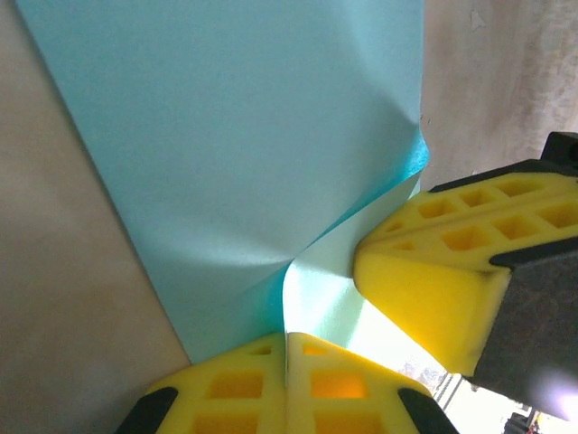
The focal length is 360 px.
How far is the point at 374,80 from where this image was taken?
0.093 metres

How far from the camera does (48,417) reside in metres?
0.055

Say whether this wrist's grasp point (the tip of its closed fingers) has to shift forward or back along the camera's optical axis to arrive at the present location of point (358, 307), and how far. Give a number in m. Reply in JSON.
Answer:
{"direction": "forward", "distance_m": 0.025}

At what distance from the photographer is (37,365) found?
0.052 meters

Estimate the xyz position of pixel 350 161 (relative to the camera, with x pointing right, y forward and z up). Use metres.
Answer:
(0.018, 0.095, 0.016)

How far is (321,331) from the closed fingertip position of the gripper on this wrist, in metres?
0.016

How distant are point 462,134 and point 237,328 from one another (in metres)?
0.125

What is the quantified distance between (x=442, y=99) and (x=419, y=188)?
0.107 feet

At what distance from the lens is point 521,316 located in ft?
0.263

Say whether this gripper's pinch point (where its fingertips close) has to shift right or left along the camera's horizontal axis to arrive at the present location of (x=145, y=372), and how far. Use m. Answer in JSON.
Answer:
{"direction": "left", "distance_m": 0.026}

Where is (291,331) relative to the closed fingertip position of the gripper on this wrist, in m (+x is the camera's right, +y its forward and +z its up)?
(0.001, -0.001, 0.005)

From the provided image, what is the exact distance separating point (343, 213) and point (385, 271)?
0.020m

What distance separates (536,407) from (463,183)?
6.7 centimetres

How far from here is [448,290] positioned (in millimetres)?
85

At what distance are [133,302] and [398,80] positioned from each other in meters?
0.090

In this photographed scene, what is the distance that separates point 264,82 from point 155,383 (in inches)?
2.36

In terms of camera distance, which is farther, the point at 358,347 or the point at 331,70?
the point at 358,347

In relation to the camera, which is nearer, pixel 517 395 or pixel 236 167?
pixel 236 167

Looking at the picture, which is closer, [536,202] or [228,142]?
[228,142]

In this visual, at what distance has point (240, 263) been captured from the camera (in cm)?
7.6

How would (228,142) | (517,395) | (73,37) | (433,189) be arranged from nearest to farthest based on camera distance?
1. (73,37)
2. (228,142)
3. (517,395)
4. (433,189)

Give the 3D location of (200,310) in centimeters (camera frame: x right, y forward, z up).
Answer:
(-1.7, 7.1, -1.8)

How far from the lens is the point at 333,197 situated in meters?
0.094

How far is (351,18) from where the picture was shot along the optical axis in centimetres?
8.0

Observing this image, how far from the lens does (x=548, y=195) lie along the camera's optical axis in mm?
96

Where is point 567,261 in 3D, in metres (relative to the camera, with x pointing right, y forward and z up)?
(0.060, 0.074, -0.009)

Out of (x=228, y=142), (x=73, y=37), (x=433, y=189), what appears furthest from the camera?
(x=433, y=189)
